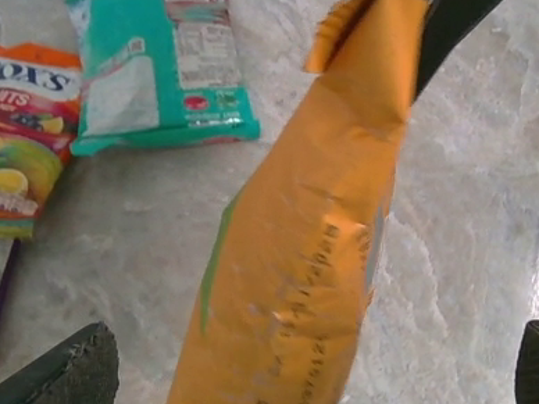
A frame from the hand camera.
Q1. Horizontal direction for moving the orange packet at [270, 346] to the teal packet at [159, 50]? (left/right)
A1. left

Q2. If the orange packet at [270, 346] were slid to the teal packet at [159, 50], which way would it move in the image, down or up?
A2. up

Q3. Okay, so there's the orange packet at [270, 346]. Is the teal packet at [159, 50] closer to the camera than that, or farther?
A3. farther

